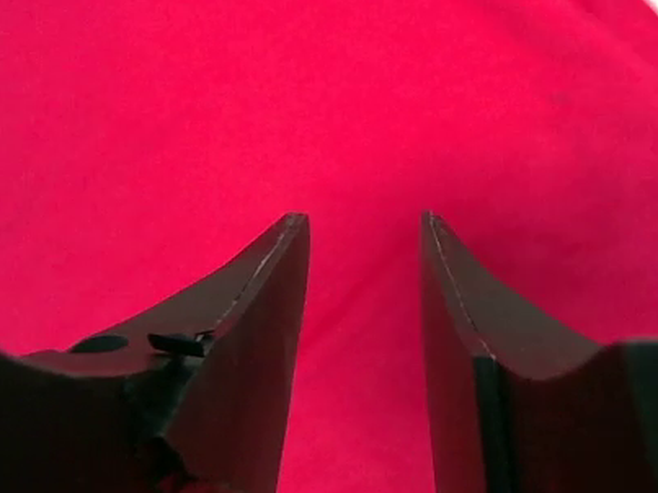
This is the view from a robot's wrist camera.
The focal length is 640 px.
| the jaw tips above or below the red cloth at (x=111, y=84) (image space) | below |
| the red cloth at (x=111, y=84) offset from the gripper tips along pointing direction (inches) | 4.6 |
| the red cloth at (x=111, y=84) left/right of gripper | left |
